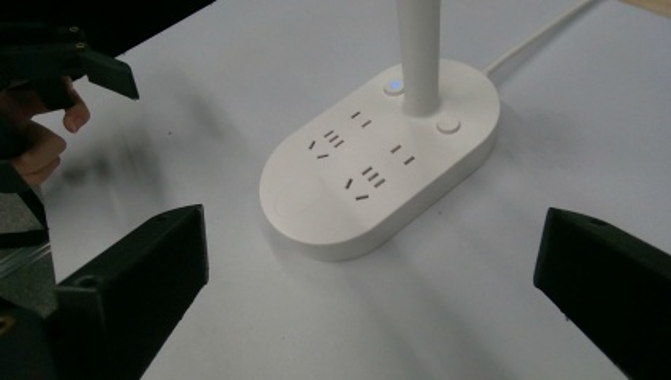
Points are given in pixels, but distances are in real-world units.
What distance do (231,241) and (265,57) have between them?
0.685ft

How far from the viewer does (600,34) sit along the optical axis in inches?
10.74

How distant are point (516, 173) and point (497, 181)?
1.4 centimetres

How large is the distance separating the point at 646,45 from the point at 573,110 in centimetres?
8.2

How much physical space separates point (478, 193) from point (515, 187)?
23 millimetres

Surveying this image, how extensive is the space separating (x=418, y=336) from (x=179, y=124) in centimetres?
28.9

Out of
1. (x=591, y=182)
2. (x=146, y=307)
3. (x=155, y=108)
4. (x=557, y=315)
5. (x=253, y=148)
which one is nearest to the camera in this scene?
(x=146, y=307)

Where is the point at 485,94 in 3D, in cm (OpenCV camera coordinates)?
(10.1, -6.5, 23.2)

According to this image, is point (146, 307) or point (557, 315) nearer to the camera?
point (146, 307)

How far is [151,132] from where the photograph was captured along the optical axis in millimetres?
342

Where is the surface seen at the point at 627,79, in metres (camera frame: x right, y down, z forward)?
(0.210, -0.079, 0.245)

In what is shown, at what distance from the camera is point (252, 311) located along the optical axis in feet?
0.733

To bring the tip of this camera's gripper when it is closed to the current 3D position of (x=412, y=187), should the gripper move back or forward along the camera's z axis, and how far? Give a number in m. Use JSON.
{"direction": "forward", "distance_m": 0.095}

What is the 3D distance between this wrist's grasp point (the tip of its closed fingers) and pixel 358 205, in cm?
9.8

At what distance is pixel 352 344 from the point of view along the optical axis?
0.653 ft

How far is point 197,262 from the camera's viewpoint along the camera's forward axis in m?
0.086

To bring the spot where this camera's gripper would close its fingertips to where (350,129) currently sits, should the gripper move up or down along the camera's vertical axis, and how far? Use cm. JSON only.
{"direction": "up", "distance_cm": 4.9}

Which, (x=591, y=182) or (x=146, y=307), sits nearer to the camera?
(x=146, y=307)

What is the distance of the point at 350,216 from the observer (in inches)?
8.16

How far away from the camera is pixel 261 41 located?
381mm

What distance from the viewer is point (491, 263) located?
0.204 m

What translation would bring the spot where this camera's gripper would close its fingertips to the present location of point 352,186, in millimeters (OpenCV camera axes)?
(2, -9, 106)

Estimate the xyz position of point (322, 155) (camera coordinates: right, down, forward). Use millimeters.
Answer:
(-9, -23, 236)

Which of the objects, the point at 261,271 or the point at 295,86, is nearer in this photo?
the point at 261,271

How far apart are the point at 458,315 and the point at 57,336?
18.5 centimetres

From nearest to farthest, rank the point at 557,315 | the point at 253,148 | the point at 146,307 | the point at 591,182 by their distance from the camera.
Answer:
the point at 146,307, the point at 557,315, the point at 591,182, the point at 253,148

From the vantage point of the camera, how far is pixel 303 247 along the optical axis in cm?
21.5
